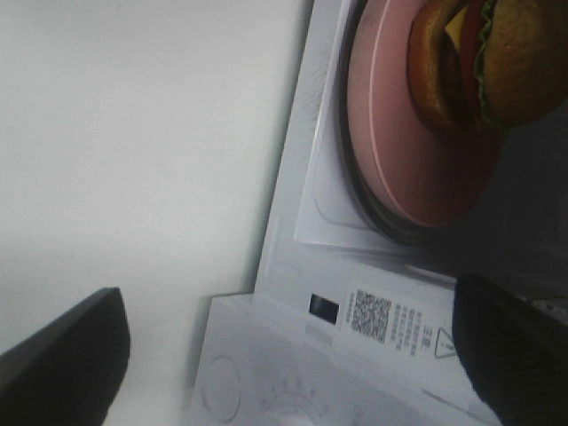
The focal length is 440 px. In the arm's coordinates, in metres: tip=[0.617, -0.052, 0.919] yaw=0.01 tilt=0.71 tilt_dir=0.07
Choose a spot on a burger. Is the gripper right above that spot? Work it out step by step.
Burger: at (488, 59)
Where the gripper would land: (76, 178)
Gap right in the image ~ 0.212 m
Gap up in the image ~ 0.062 m
Image right, in the arm's axes = (cos(yaw), sin(yaw)) = (cos(0.01), sin(0.01)) = (1.000, 0.010)
Image up, in the arm's axes = (-sin(yaw), cos(yaw)) = (-0.010, 1.000)
Move = gap right * image right + gap up * image up = 0.212 * (1.000, 0.010) + 0.062 * (-0.010, 1.000) = (0.211, 0.064) m
Goal = tip + move = (0.617, -0.052) + (0.211, 0.064) = (0.828, 0.012) m
Distance to move = sqrt(0.211**2 + 0.064**2) = 0.220 m
Lined up (within 0.02 m)? 0.220 >= 0.02, so no
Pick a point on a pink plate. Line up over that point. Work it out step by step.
Pink plate: at (427, 173)
Where the gripper would land: (76, 178)
Gap right in the image ~ 0.233 m
Gap up in the image ~ -0.022 m
Image right, in the arm's axes = (cos(yaw), sin(yaw)) = (cos(0.01), sin(0.01)) = (1.000, 0.010)
Image up, in the arm's axes = (-sin(yaw), cos(yaw)) = (-0.010, 1.000)
Move = gap right * image right + gap up * image up = 0.233 * (1.000, 0.010) + (-0.022) * (-0.010, 1.000) = (0.233, -0.020) m
Goal = tip + move = (0.617, -0.052) + (0.233, -0.020) = (0.850, -0.072) m
Distance to move = sqrt(0.233**2 + (-0.020)**2) = 0.234 m
Lined up before moving (within 0.02 m)? 0.234 >= 0.02, so no
